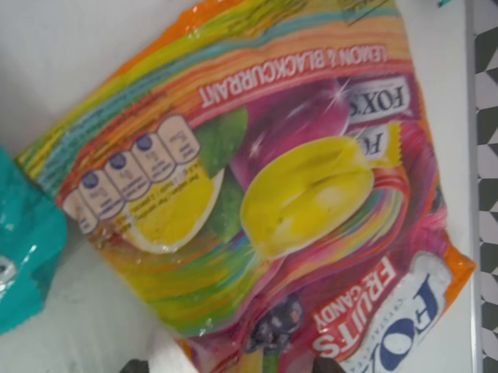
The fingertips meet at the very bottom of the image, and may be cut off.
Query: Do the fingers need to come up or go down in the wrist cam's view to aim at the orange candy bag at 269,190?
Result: up
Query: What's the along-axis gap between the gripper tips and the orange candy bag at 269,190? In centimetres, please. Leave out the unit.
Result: 2
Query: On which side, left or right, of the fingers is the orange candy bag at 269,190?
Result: right
